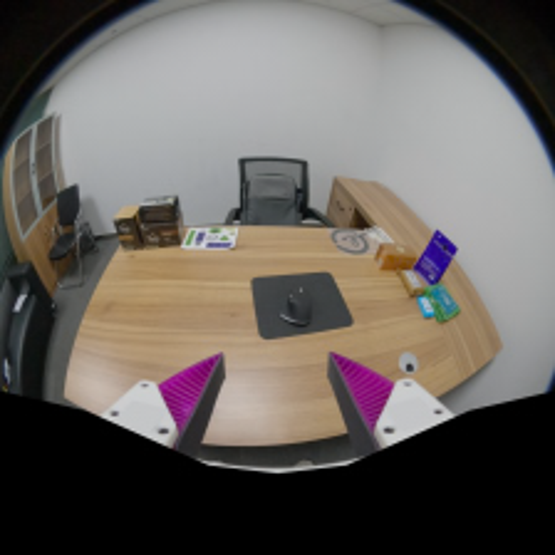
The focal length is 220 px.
Order point (112, 261) and point (107, 219) by distance to the camera: which is closest?
Options: point (112, 261) | point (107, 219)
point (112, 261)

Which one is more in the foreground, point (333, 286) or point (261, 127)?
Options: point (261, 127) | point (333, 286)
point (333, 286)

Estimate depth: point (308, 211).
Options: 165.9 in | 51.6 in | 92.5 in
51.6 in

Please identify which of point (226, 296) and point (286, 221) is nearest the camera.
Options: point (226, 296) | point (286, 221)
point (226, 296)

Please compute the straight-line distance between point (107, 219) and point (226, 296).
Options: 84.5 in | 136.0 in | 218.7 in | 52.5 in
84.5 in

Find the real distance, not the image one, between point (286, 221) and point (308, 211).
Options: 8.6 in | 4.9 in
8.6 in

